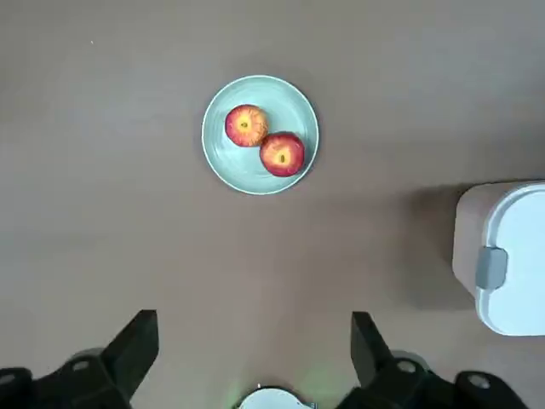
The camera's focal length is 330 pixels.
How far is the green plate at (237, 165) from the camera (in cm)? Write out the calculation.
Real size ≈ 20.0 cm
Edges: (260, 75), (260, 194)
Size in the image = 194 - 75 = 119 px
Depth = focal length * real size / size in the image = 330 * 20.0 / 119 = 55.5 cm
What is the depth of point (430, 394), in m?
0.091
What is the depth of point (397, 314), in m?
0.667
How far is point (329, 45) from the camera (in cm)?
54.6
